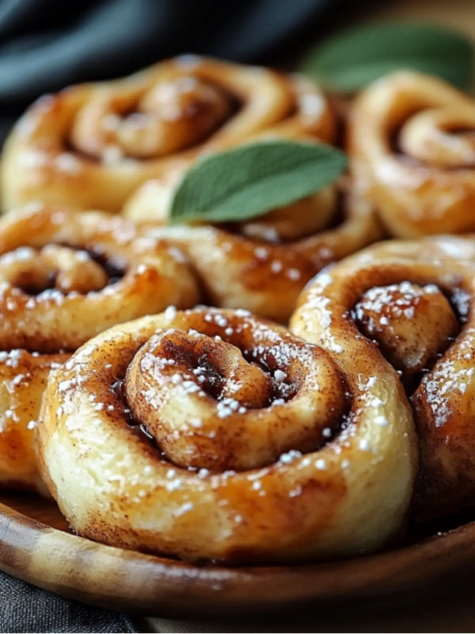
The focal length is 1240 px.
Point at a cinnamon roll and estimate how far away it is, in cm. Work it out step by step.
Pixel: (225, 442)
Endpoints: (43, 417), (413, 468)
Span in the image = sqrt((413 - 43)**2 + (468 - 417)**2) = 373 px
Real span ~ 8.6 cm
Distance from the camera = focal length * real span / span in the image = 1240 * 8.6 / 373 = 28.6 cm
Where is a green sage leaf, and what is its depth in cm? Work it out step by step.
Pixel: (255, 180)
Endpoints: (172, 202), (346, 157)
Span in the image = sqrt((346 - 172)**2 + (202 - 157)**2) = 180 px
Real span ~ 5.3 cm
Distance from the camera = focal length * real span / span in the image = 1240 * 5.3 / 180 = 36.5 cm
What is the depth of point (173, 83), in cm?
43.8
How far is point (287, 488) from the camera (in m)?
0.277
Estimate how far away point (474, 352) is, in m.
0.305
